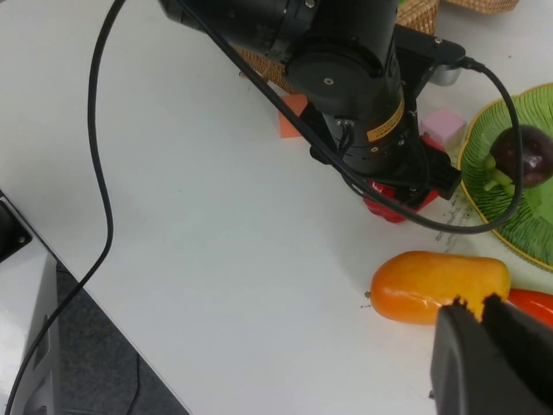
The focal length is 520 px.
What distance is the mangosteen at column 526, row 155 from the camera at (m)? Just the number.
0.497

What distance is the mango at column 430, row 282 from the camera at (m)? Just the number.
0.434

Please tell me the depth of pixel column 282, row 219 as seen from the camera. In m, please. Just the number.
0.556

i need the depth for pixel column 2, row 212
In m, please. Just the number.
0.552

